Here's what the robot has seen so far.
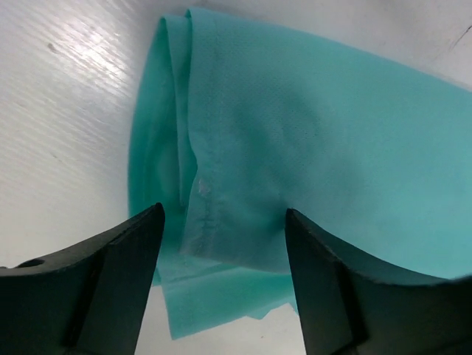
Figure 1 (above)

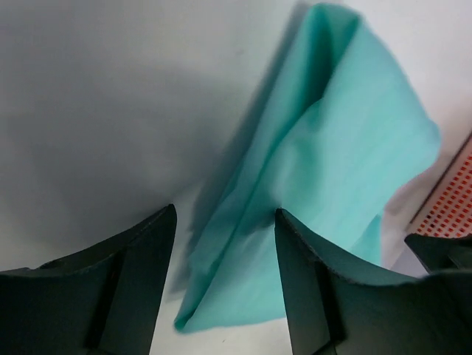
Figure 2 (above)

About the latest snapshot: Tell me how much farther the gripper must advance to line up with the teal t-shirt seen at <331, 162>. In the gripper's forward direction, the gap from the tips to the teal t-shirt seen at <331, 162> measures 1.4 inches.
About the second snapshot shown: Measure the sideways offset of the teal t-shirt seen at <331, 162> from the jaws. The lateral offset of the teal t-shirt seen at <331, 162> from the gripper fingertips is 2.5 inches right.
